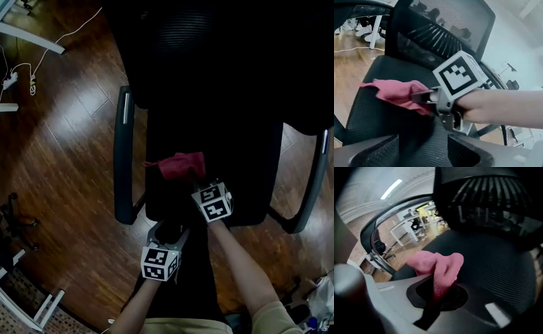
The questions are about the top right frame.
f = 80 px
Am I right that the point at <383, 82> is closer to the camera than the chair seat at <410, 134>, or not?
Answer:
No
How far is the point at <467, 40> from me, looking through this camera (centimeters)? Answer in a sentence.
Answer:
The depth of the point at <467, 40> is 40.6 cm.
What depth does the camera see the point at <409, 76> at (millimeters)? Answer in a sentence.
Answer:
Along the camera's viewing axis, the point at <409, 76> is 321 mm out.
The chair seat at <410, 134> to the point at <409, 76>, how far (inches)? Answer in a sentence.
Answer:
In the real scene, the chair seat at <410, 134> and the point at <409, 76> are separated by 8.8 in, point to point.
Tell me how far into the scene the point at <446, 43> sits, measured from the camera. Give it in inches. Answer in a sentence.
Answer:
The distance between the lens and the point at <446, 43> is 14.7 in.
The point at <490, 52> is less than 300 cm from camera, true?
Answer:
Yes
